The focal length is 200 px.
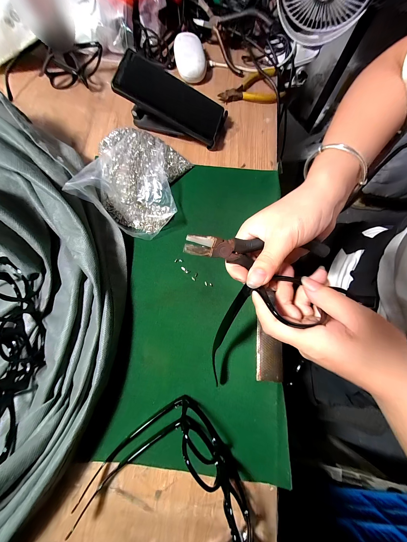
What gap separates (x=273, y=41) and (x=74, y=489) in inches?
30.41

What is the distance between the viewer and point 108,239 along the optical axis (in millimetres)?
280

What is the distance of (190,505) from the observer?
22.3cm

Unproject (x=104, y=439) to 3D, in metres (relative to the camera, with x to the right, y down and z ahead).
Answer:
(-0.119, 0.204, 0.241)

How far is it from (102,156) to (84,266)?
0.177 meters

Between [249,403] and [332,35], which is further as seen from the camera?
[332,35]

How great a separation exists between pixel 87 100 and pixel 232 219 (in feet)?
1.181

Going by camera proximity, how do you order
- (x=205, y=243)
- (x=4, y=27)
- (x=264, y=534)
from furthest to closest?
1. (x=4, y=27)
2. (x=264, y=534)
3. (x=205, y=243)

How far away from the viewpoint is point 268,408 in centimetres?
24.4

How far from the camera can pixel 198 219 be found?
1.026ft

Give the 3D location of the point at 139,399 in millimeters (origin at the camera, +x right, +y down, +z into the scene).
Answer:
(-81, 164, 252)

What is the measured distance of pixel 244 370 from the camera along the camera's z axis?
260mm

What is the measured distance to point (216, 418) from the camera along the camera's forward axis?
245 millimetres

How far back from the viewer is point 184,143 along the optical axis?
0.350m

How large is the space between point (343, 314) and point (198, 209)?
0.784ft

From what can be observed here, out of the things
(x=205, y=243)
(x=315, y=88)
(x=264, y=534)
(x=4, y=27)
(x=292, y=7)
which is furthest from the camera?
(x=315, y=88)

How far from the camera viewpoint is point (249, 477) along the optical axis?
0.752 feet

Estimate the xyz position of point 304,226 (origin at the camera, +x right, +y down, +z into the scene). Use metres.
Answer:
(0.082, -0.036, 0.161)

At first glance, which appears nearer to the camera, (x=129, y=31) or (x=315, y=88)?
(x=129, y=31)

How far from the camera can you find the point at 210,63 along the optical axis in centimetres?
38.7

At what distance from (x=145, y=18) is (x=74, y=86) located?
7.88 inches

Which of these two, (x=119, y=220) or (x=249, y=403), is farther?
(x=119, y=220)

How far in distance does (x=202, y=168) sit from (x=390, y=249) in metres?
0.296
